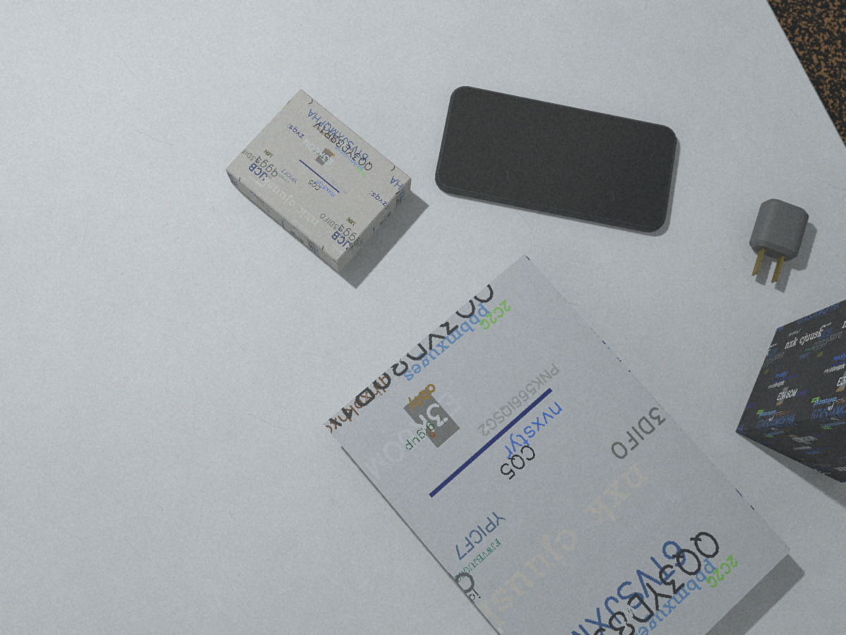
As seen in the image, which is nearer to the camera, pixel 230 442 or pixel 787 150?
pixel 230 442

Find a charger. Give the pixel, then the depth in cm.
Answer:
(777,233), 55.8 cm

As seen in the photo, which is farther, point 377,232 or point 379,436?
point 377,232

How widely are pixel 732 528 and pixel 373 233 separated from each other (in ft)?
0.90

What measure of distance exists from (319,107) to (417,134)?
6.7 centimetres

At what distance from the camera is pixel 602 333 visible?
56.0 centimetres

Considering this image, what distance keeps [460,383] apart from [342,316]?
0.09 metres

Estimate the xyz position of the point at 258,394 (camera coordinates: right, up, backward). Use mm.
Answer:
(-98, -46, -543)

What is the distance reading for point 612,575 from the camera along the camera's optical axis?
509 mm

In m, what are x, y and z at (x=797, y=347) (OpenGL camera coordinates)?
(0.213, -0.017, -0.516)

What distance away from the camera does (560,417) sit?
525 mm

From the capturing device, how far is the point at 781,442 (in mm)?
525

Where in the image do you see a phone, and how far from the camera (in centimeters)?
(556, 159), 57.2 centimeters

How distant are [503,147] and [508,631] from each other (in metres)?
0.29

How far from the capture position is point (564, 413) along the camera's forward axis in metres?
0.53

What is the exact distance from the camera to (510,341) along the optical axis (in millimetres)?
532

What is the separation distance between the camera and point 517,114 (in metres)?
0.58

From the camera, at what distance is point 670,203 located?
57.8 centimetres
